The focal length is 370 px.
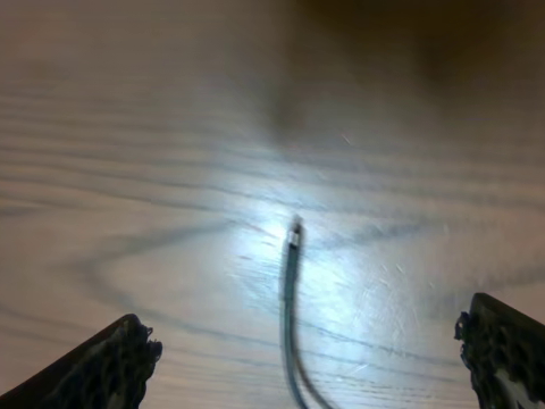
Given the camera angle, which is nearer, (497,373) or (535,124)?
(497,373)

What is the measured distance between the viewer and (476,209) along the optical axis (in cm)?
15.4

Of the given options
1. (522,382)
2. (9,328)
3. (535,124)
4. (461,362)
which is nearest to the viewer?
(522,382)

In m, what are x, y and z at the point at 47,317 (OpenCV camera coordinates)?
(-0.129, 0.065, 0.218)

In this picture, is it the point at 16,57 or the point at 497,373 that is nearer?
the point at 497,373

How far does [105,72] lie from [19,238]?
0.105 m

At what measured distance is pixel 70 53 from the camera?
0.162 m

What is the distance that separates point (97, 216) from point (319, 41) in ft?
0.442

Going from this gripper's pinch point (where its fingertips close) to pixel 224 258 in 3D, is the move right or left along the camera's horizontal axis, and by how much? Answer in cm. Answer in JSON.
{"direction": "left", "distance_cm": 2.9}

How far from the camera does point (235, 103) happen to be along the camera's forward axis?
157mm

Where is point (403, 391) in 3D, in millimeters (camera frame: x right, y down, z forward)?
(71, 101, 194)

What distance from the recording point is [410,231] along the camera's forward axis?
162 mm

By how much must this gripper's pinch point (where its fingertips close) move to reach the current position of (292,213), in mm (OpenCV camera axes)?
(4, -30, 75)

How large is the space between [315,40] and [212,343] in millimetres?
161

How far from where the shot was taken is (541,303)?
16.4 centimetres

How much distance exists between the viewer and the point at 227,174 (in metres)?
0.168

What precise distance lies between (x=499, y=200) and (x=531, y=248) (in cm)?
2.8

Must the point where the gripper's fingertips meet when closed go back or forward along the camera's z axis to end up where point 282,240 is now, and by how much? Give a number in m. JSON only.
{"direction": "forward", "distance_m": 0.080}

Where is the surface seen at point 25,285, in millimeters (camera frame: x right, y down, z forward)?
(-138, 45, 213)

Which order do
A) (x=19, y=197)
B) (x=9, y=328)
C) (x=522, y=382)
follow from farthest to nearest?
(x=9, y=328), (x=19, y=197), (x=522, y=382)

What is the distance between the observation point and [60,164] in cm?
18.2

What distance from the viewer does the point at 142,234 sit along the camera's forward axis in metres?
0.187

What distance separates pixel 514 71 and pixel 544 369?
0.386 feet

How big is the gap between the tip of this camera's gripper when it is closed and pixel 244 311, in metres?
0.103

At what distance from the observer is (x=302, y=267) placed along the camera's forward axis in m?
0.179

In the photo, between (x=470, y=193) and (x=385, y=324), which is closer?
(x=470, y=193)

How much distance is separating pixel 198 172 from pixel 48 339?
0.147 metres
